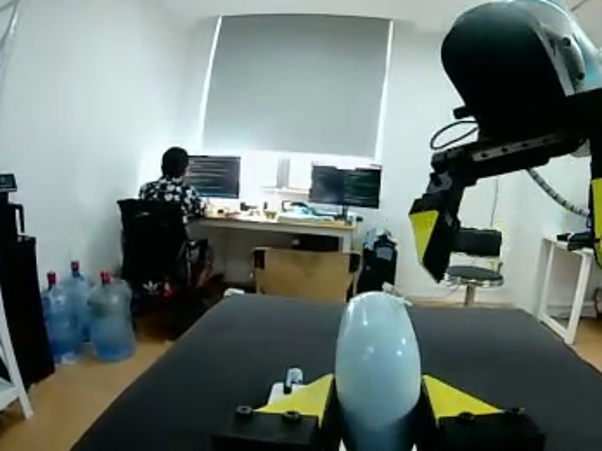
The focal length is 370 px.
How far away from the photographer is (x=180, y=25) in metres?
2.83

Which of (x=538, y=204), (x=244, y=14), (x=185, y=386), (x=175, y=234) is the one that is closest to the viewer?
(x=185, y=386)

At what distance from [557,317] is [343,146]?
2.36m

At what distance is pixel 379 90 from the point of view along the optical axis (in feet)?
9.37

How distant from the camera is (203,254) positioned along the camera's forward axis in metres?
2.38

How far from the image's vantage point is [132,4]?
213.9 centimetres

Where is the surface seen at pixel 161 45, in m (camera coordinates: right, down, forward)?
(-1.231, -1.480, 2.640)

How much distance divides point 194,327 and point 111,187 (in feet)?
7.18

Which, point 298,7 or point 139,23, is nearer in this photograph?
point 139,23

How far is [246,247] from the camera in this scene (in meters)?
2.95

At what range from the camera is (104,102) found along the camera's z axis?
2.16m

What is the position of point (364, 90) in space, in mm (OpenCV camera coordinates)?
(491, -1132, 2874)

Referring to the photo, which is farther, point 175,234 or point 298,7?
point 298,7

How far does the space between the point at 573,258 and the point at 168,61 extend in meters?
3.85

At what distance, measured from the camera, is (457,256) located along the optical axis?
209.9cm

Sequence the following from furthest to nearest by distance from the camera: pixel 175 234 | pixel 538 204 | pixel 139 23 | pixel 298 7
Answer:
pixel 298 7 > pixel 538 204 > pixel 139 23 > pixel 175 234

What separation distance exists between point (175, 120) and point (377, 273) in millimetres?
2213

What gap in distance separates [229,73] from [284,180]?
3.648 ft

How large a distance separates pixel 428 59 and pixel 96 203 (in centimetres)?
282.6

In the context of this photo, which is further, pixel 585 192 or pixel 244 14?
pixel 244 14

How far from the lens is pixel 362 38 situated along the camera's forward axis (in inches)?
111.88

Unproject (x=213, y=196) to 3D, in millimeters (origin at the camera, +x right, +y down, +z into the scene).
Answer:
(-707, -236, 2874)

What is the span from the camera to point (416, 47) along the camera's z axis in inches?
109.55
